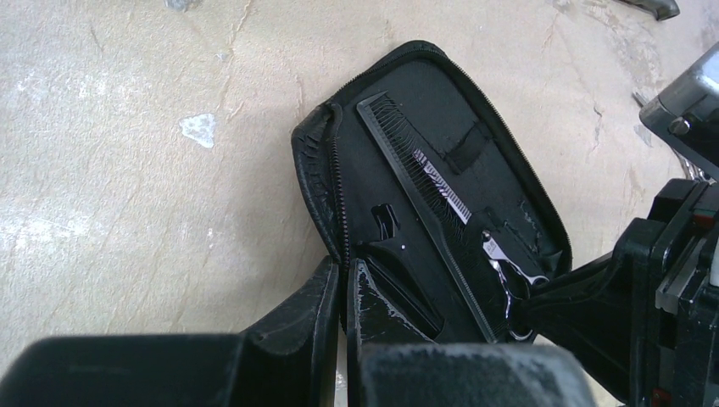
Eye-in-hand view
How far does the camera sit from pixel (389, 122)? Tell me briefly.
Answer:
I'd estimate 22.3 cm.
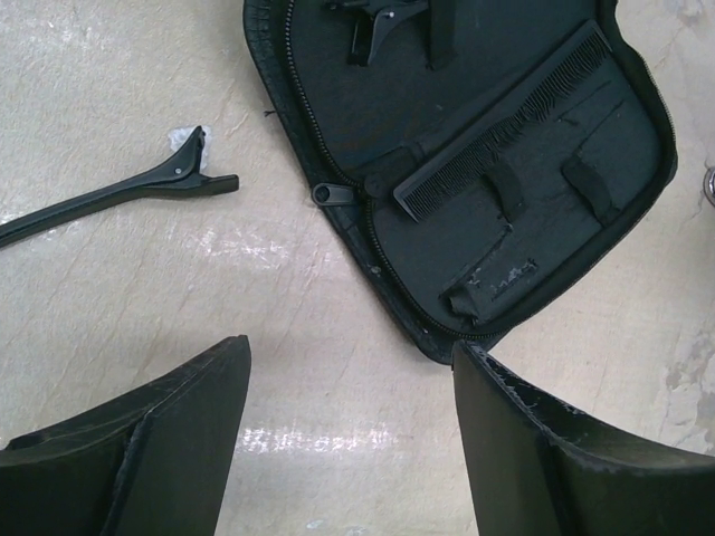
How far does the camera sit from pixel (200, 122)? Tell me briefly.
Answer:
I'd estimate 19.7 cm.
